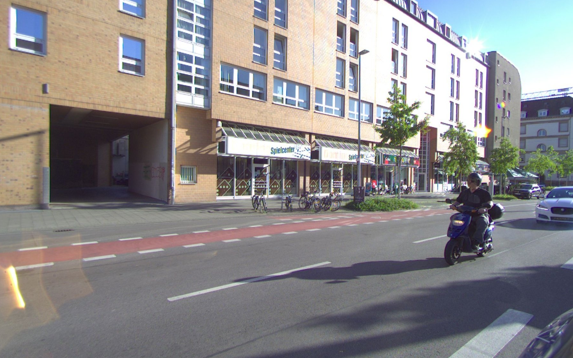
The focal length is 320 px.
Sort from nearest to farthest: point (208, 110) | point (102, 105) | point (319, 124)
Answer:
point (102, 105)
point (208, 110)
point (319, 124)

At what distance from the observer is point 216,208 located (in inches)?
614

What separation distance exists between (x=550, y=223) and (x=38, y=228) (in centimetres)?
1750

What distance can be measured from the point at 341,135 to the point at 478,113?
95.2 feet

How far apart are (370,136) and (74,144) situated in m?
25.8

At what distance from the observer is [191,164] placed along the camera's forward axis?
1832 cm

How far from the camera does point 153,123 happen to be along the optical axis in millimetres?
18717

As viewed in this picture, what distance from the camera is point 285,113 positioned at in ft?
71.0

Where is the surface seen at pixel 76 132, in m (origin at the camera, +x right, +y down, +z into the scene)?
(-15.93, -3.42, 24.31)

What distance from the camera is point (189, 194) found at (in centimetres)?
1816

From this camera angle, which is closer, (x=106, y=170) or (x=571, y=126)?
(x=106, y=170)

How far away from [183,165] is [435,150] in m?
29.3

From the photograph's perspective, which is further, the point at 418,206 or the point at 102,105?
the point at 418,206

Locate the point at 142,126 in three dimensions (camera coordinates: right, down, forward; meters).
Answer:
(-9.21, -3.25, 20.41)

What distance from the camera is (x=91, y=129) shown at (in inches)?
886

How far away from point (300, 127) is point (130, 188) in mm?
12785

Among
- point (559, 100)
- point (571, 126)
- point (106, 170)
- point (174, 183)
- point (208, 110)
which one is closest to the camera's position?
point (174, 183)

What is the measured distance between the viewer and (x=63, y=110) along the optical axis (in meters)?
15.7

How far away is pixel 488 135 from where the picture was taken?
45896mm

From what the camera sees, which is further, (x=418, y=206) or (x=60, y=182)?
(x=60, y=182)

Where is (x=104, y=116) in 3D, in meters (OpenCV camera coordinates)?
(-9.69, -3.22, 17.10)

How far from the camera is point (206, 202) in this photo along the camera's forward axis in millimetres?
17716

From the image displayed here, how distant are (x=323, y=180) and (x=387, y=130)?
7.16m
